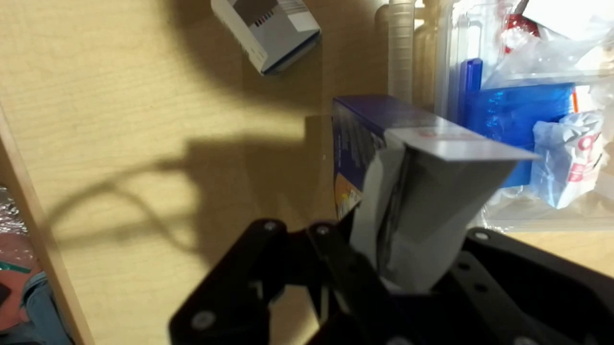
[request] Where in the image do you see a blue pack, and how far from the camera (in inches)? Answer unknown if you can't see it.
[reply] <520, 113>, 11 inches
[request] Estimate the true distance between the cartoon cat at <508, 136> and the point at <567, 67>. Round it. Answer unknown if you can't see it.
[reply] unknown
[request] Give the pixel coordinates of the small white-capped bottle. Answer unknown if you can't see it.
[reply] unknown
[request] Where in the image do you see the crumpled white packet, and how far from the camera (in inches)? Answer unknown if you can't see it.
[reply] <565, 160>, 10 inches
